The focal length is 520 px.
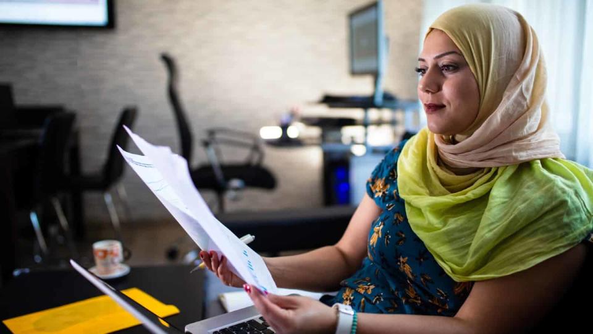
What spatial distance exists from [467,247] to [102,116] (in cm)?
354

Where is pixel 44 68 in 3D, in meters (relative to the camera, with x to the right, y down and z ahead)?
(-1.86, -0.73, 3.81)

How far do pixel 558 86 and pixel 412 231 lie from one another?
4.11ft

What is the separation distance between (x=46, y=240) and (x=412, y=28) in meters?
3.14

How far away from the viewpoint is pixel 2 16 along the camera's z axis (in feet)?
12.1

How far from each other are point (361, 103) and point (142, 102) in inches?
74.7

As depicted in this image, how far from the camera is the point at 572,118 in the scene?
75.0 inches

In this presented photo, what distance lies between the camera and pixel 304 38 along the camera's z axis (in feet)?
13.4

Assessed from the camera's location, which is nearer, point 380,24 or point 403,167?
point 403,167

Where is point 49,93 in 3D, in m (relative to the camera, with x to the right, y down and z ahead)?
(-1.84, -0.55, 3.85)

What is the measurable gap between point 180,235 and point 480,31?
10.2 feet

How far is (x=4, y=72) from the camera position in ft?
12.4

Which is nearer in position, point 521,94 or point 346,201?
point 521,94

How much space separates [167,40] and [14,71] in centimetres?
113

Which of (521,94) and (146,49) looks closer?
(521,94)

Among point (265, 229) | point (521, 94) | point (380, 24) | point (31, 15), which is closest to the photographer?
point (521, 94)

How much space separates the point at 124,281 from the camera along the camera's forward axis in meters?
1.30

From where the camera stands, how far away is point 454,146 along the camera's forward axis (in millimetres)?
1005

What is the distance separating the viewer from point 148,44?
3.91 metres

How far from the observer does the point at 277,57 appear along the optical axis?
4.07 m

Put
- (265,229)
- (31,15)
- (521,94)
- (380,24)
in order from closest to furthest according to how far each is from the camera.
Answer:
1. (521,94)
2. (265,229)
3. (380,24)
4. (31,15)

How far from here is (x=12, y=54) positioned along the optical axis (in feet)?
12.4

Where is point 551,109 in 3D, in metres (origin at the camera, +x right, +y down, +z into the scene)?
(0.97, -0.22, 1.97)
